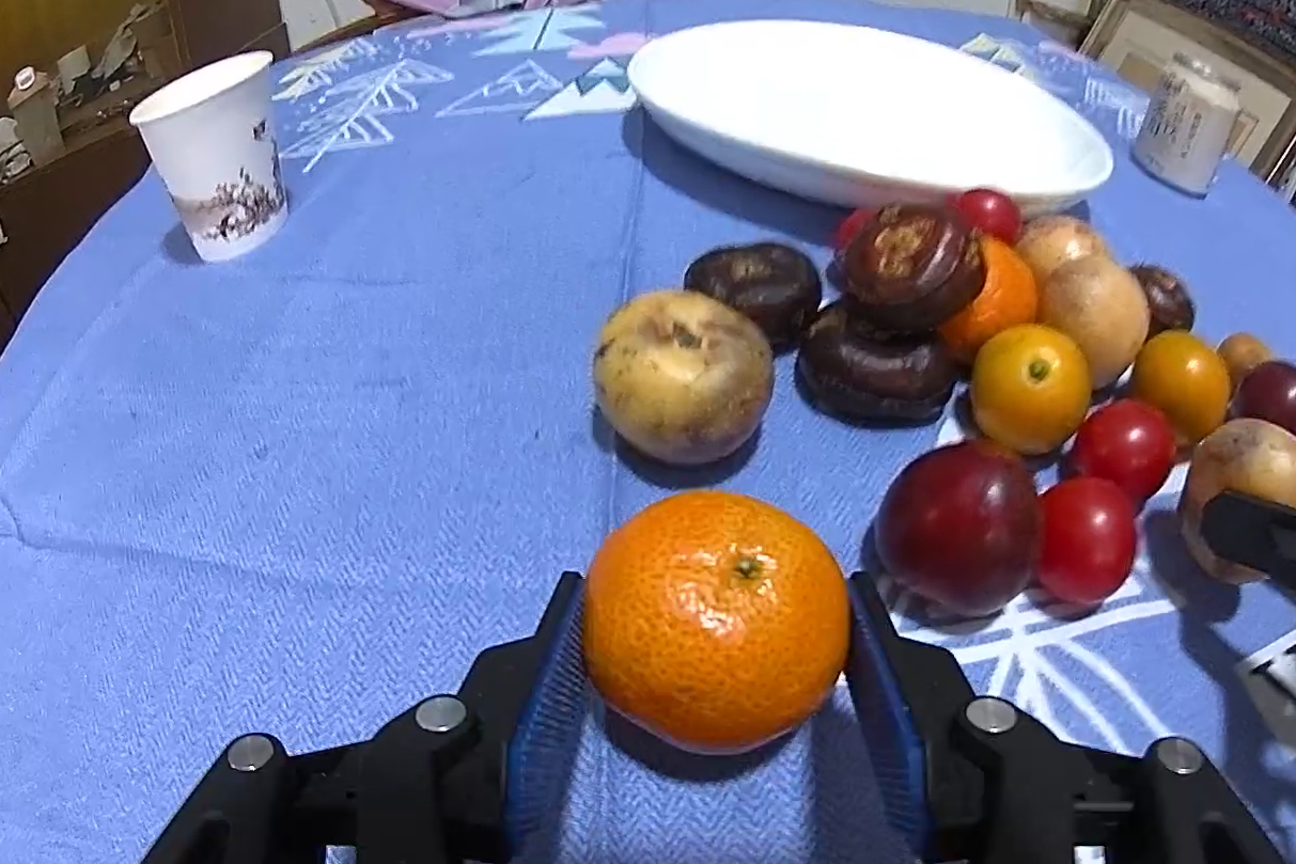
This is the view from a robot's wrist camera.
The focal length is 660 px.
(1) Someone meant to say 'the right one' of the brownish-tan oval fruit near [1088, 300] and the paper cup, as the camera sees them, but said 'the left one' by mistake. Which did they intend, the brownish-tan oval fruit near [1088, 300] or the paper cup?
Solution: the brownish-tan oval fruit
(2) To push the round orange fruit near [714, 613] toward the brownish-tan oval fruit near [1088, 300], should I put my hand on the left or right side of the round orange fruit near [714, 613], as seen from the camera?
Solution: left
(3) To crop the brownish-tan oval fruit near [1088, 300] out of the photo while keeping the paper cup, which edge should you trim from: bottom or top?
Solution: bottom
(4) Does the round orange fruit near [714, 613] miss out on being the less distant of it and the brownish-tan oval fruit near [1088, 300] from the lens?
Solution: no
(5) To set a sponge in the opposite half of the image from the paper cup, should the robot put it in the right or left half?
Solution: right
